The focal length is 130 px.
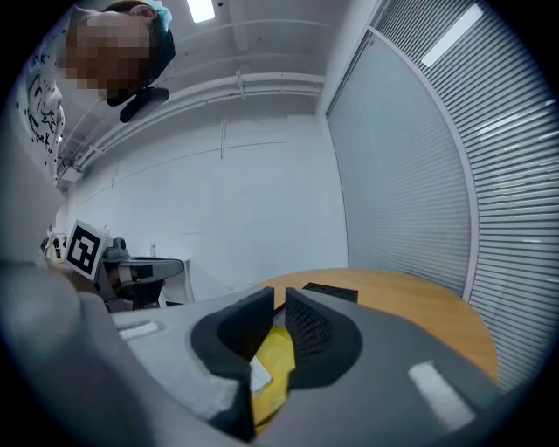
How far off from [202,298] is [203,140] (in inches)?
85.22

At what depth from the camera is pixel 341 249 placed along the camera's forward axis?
54.32 inches

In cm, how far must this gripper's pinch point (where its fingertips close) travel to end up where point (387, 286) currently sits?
71.3

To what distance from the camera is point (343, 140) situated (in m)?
1.122

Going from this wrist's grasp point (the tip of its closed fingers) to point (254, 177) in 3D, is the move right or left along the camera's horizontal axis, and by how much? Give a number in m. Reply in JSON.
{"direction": "left", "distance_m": 0.308}

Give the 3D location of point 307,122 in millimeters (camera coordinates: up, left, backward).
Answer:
(1440, -396, -1609)

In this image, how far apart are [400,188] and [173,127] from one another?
9.638 feet

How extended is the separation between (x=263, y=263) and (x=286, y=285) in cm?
87.8

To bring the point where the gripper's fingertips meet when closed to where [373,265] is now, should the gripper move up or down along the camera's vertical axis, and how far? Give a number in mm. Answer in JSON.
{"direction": "down", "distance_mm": 296}

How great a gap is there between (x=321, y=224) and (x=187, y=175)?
1.876 meters

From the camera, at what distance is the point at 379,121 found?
0.638 metres

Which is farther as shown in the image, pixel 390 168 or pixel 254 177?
pixel 254 177

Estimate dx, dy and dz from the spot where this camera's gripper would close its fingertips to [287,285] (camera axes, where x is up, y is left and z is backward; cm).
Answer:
(-30.1, -5.0, -60.1)

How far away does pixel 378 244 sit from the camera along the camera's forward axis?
855 mm

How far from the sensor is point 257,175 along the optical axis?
5.100ft

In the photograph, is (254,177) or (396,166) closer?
(396,166)

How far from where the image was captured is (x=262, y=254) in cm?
153.4

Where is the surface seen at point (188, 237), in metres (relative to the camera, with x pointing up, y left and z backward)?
(-0.195, 1.181, -1.489)

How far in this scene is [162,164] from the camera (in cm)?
148.4

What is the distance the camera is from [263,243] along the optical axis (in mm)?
1537

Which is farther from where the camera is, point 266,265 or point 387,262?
point 266,265

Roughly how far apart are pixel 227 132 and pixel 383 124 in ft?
5.904

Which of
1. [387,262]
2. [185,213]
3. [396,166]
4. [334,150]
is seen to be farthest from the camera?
[185,213]

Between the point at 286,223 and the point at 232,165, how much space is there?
3.277 ft

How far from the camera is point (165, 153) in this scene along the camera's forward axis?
1490 mm

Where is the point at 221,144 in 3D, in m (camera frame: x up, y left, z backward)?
(1.057, 0.793, -1.540)

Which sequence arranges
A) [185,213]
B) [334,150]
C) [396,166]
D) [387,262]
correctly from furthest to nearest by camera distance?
[185,213]
[334,150]
[387,262]
[396,166]
